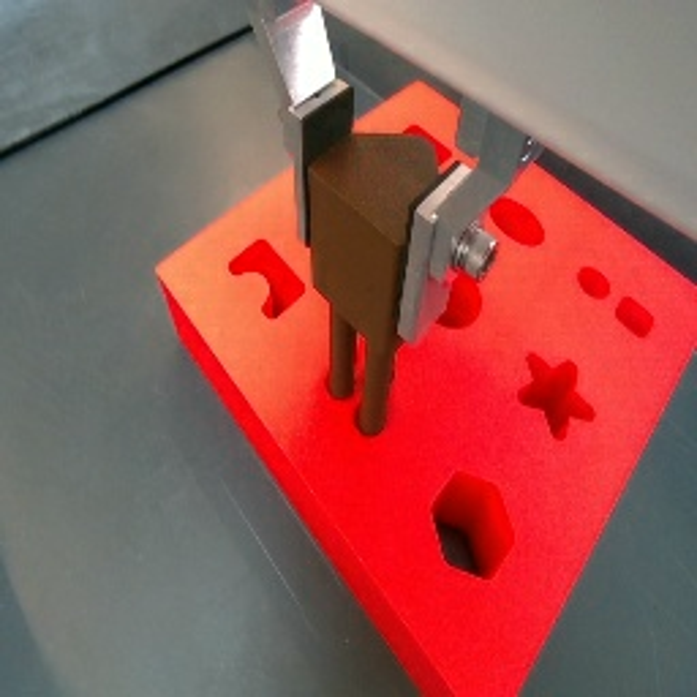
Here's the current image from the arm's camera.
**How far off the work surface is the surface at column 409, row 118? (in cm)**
Its height is 4.9 cm.

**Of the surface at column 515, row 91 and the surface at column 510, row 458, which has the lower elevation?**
It's the surface at column 510, row 458.

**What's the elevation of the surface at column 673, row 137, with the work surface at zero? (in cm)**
Its height is 19.7 cm.

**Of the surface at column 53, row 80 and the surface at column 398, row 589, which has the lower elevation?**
The surface at column 53, row 80 is lower.

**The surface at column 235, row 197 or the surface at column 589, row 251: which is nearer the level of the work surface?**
It's the surface at column 235, row 197.

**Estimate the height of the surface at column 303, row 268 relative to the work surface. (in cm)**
It's 4.8 cm up.

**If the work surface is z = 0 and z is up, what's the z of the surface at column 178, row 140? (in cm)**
Its height is 0.0 cm.

